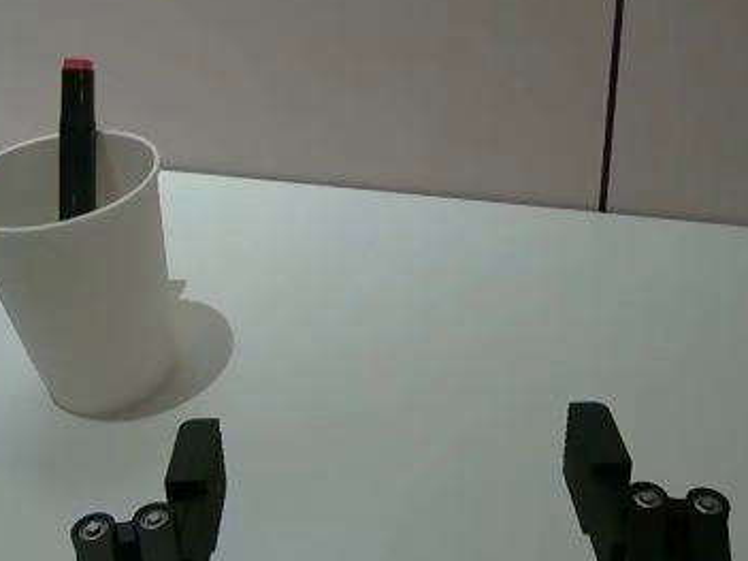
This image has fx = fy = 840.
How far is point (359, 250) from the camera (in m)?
0.508
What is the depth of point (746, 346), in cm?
42.2
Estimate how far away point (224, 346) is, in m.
0.440
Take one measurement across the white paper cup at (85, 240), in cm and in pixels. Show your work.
Real span ~ 13.0 cm
Edges: (32, 142), (161, 380)
Apparent span = sqrt((161 - 32)**2 + (380 - 142)**2) = 271 px
